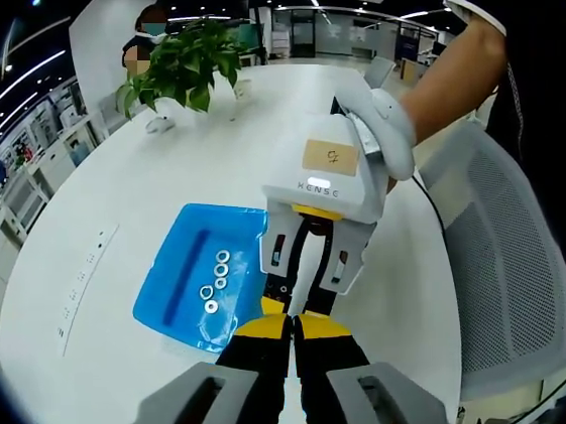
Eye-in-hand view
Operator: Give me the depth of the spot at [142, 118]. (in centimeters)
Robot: 78.2 centimeters
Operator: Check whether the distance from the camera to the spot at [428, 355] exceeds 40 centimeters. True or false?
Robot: False
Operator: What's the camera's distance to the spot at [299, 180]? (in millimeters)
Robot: 97 millimeters
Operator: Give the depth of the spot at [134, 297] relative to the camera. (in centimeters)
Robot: 22.9 centimeters
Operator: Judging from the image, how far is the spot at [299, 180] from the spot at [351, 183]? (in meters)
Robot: 0.024 meters
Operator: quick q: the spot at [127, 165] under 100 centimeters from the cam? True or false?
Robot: True
